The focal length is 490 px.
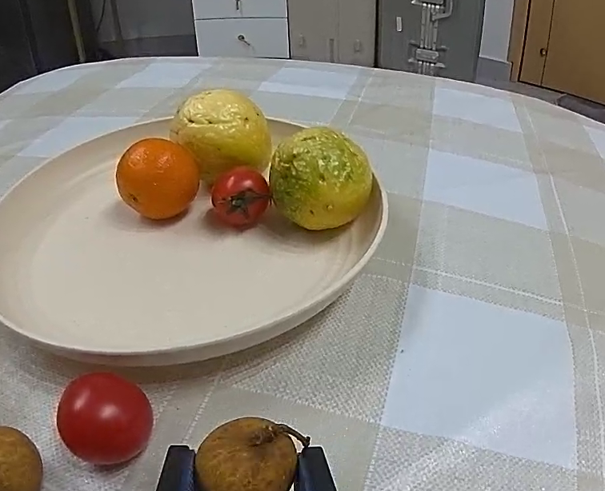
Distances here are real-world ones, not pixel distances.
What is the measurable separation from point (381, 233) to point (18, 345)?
0.159m

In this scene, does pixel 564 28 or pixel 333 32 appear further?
pixel 564 28

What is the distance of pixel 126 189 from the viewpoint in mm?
227

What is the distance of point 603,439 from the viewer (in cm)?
15.1

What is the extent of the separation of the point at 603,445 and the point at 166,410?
0.165 meters

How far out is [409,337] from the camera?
19.0 centimetres

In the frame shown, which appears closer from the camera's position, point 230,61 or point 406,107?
point 406,107

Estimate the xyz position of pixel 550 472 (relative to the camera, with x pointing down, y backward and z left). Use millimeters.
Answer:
(72, -141, -89)

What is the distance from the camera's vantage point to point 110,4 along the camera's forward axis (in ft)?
6.536

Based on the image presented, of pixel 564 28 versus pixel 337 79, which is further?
pixel 564 28

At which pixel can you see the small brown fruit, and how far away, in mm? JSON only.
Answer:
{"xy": [247, 468], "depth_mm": 100}

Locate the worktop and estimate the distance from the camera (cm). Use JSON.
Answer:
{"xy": [541, 352], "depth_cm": 18.5}

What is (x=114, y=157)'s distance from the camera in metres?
0.284

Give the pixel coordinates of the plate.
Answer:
(142, 344)

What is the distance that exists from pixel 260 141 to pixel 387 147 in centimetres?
11.0

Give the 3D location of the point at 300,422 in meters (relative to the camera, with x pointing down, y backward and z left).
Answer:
(0.059, -0.157, 0.000)

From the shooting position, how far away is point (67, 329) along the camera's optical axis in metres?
0.185

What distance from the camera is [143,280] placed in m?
0.210

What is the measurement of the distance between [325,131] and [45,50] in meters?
2.051

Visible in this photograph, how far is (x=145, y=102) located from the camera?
0.403m
